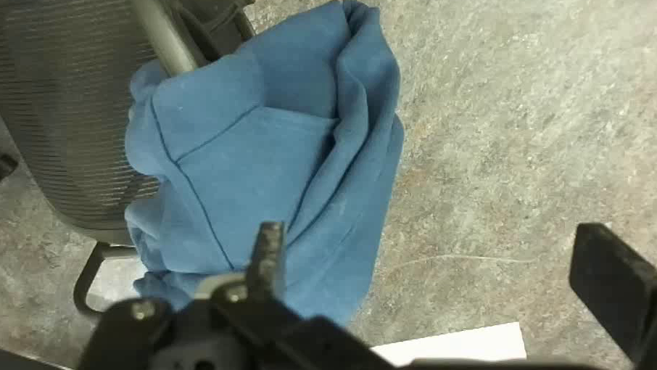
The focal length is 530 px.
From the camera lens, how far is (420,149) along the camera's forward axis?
4.551 feet

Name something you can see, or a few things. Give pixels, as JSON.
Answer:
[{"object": "dark mesh panel", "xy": [54, 97]}]

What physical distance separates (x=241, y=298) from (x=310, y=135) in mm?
249

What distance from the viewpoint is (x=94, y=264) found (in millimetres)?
1013

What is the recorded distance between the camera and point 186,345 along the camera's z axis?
111mm

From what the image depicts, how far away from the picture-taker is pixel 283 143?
0.34 meters

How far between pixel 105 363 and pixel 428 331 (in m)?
1.73

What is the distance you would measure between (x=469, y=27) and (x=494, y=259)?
2.274ft

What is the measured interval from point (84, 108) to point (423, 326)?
122.6 centimetres

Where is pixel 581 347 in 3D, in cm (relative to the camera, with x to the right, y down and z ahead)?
(80.9, 51.7, 172.0)

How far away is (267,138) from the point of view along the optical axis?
13.40 inches

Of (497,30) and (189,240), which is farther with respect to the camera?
(497,30)

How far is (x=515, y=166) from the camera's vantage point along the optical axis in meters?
1.39

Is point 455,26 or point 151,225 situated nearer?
point 151,225

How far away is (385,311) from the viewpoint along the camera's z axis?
1.69m

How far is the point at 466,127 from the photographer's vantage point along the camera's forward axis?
134.4 cm

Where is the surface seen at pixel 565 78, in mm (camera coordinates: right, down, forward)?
(561, -253, 1259)

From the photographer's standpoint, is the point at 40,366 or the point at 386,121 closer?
the point at 386,121
